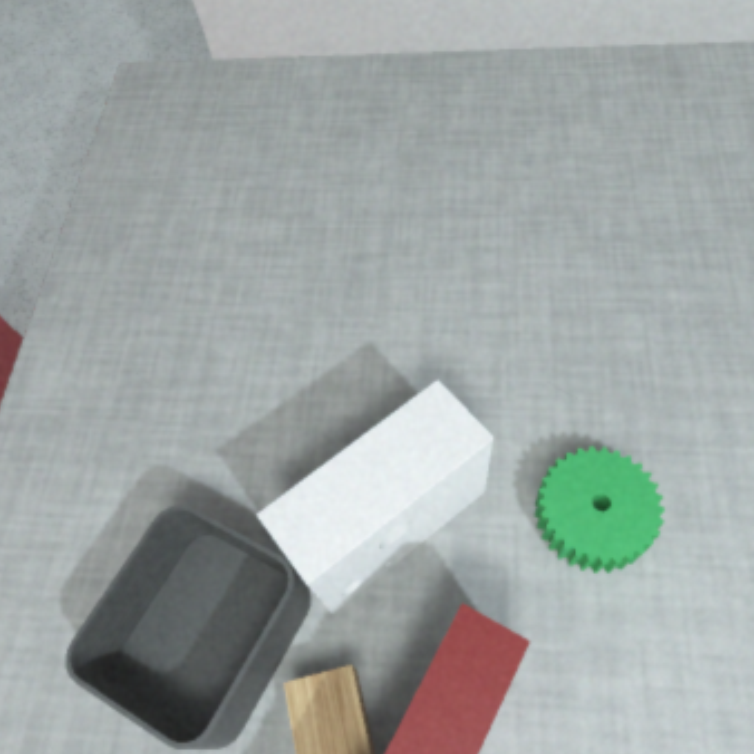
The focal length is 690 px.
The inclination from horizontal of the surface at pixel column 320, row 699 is 0°.
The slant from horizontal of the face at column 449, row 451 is 1°.
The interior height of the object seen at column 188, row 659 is 0.04 m.
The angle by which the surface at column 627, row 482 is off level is 0°.
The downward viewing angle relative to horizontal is 61°.
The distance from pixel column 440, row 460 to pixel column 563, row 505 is 0.07 m.
